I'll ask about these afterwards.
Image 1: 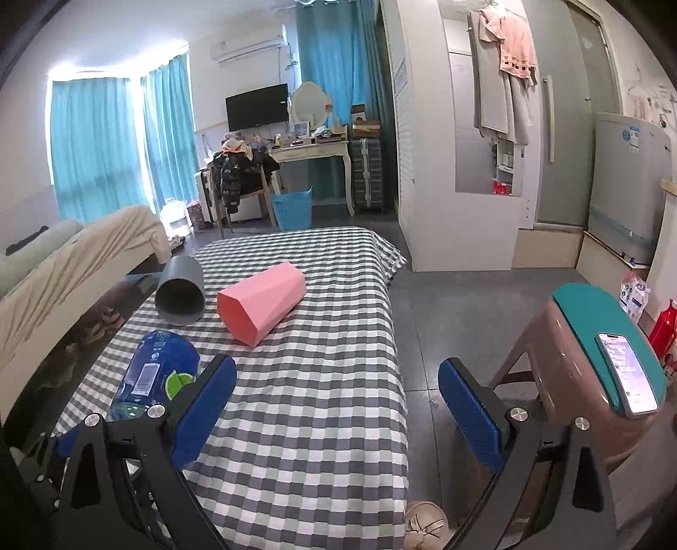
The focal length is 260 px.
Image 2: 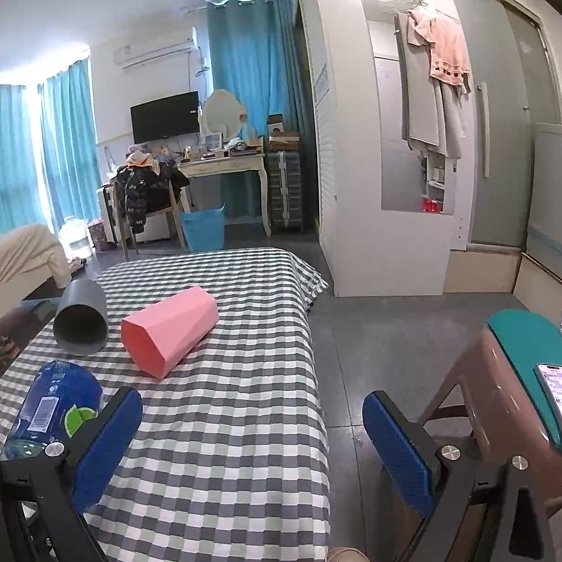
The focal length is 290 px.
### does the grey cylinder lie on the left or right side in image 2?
left

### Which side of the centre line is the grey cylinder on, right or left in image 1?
left

